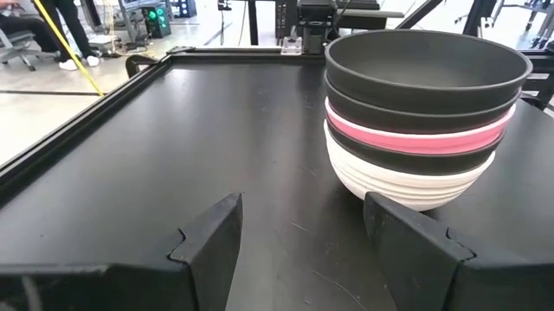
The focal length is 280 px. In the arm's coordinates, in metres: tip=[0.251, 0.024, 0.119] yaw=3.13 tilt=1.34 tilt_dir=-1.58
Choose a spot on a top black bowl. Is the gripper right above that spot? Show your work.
Top black bowl: at (428, 57)
Spot straight below the gripper: below the picture
Error right in the picture: about 0.143 m
Error up in the picture: about 0.218 m
Picture right, in the arm's axes = (cos(yaw), sin(yaw)) = (cos(3.13), sin(3.13)) = (-1.000, 0.012)
Picture up, in the arm's axes = (-sin(yaw), cos(yaw)) = (-0.012, -1.000)
Move = error right * picture right + error up * picture up = 0.143 * (-1.000, 0.012) + 0.218 * (-0.012, -1.000) = (-0.146, -0.216) m
Target = tip + move = (0.251, 0.024) + (-0.146, -0.216) = (0.105, -0.192) m
Length of the move = sqrt((-0.146)^2 + (-0.216)^2) = 0.261 m
Lined up (within 0.02 m)? 0.261 >= 0.02, so no
